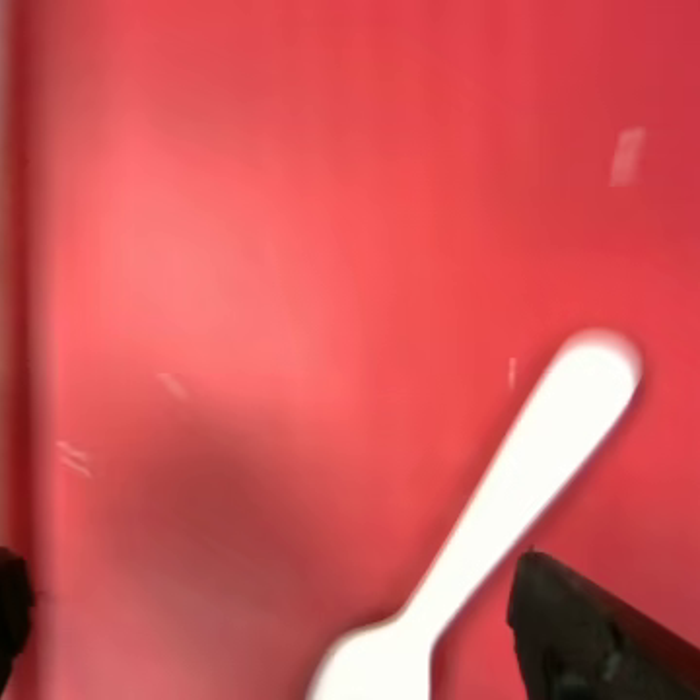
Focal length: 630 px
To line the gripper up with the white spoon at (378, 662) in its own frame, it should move 3.6 cm to the right and 10.4 cm down.
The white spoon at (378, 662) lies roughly 13.1 cm from the fingertips.
